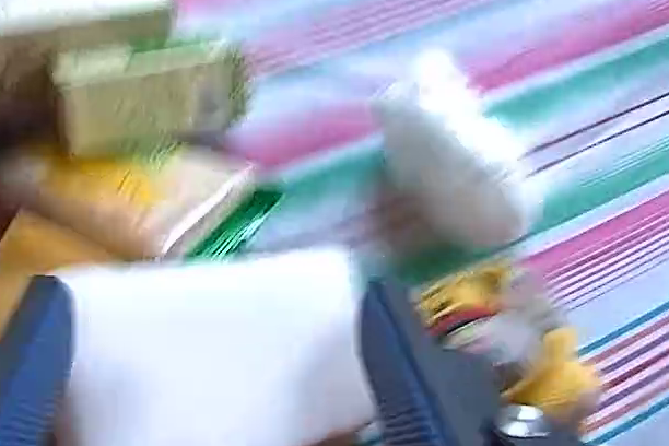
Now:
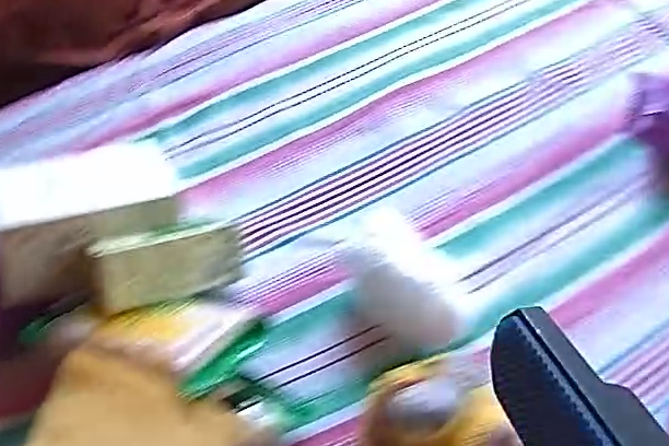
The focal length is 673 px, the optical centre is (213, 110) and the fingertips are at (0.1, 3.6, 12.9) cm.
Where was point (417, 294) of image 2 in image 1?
[467, 169]
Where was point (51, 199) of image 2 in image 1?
[6, 2]
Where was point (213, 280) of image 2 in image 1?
[210, 116]
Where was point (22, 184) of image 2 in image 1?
out of view
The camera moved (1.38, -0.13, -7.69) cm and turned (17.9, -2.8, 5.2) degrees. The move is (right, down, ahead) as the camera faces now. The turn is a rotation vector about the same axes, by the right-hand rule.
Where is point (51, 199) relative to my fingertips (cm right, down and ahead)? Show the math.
In image 1: (6, 2)
Lens distortion: too large to triangulate
Depth by eye ≈ 32.0 cm
Right of the camera ≈ -7.9 cm
Down from the camera ≈ 4.3 cm
Offset = (right, down, depth) - fingertips = (-7.9, 4.3, 32.0) - (0.1, 3.6, 12.9) = (-8.0, 0.7, 19.1) cm
Would the fingertips close on that exact spot? no
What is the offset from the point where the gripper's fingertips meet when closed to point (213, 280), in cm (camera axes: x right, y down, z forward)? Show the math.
In image 1: (210, 116)
Lens distortion: small
With the camera's turn undone = (210, 116) rotated by (-17.9, 2.8, -5.2) degrees = (254, 333)
Parallax in y = 333 - 280 = 53 px
Pixels from centre = 333 - 110 = 223 px
Depth = (focal length × move down - pixels from centre × move ahead) / parallax = (673 × (-0.13) - 223 × (-7.69)) / 53 = (-87.49 - (-1714.87)) / 53 = 1627.38 / 53 = 30.7 cm
Right of the camera ≈ 0.0 cm
Down from the camera ≈ 7.9 cm
Offset = (right, down, depth) - fingertips = (0.0, 7.9, 30.7) - (0.1, 3.6, 12.9) = (-0.1, 4.3, 17.8) cm
Would the fingertips close on that exact spot? no
